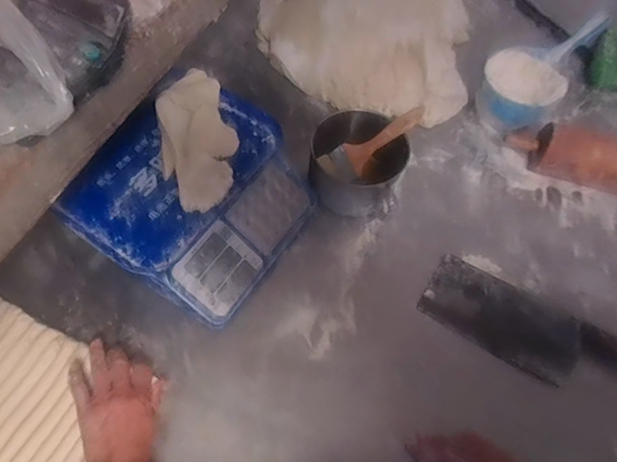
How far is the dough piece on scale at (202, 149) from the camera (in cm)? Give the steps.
Opposite edges: (191, 68), (207, 211)
True size ≈ 20.0 cm
Size in the image = √((207 - 191)² + (211 - 68)²) = 144 px
Focal length ≈ 450 px
Depth = focal length × true size / size in the image = 450 × 20.0 / 144 = 62.5 cm
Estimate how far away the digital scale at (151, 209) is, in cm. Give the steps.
Opposite edges: (111, 135), (277, 261)
True size ≈ 30.3 cm
Size in the image = √((277 - 111)² + (261 - 135)²) = 208 px
Depth = focal length × true size / size in the image = 450 × 30.3 / 208 = 65.6 cm
